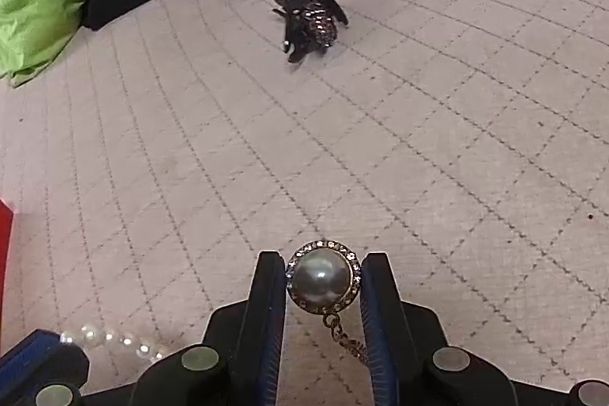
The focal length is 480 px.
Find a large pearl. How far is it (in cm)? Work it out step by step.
Pixel: (318, 285)
Opposite edges: (301, 303), (340, 253)
Apparent span = √((340 − 301)² + (303 − 253)²) = 63 px
Actual span ≈ 1.7 cm
Depth = focal length × actual span / apparent span = 480 × 1.7 / 63 = 13.0 cm
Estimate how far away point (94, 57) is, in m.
0.512
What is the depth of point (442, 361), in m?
0.076
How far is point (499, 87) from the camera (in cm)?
26.7
